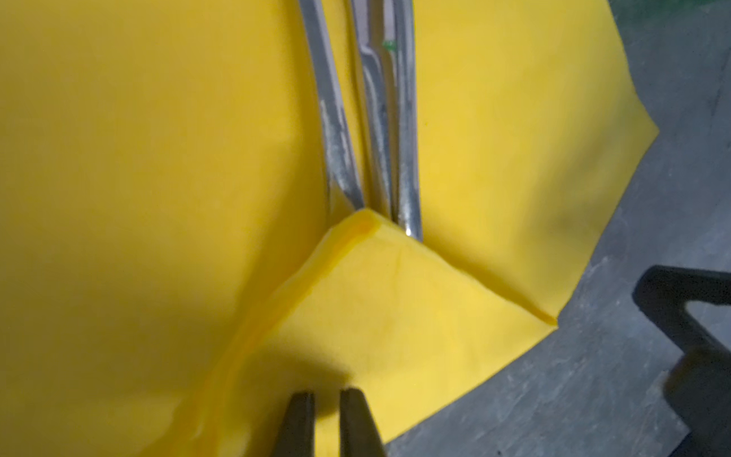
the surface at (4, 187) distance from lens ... 2.1 inches
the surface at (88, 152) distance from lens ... 2.3 inches
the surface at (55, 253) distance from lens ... 2.4 inches
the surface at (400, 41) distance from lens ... 3.2 inches
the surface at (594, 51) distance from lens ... 5.2 inches
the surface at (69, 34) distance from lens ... 2.1 inches
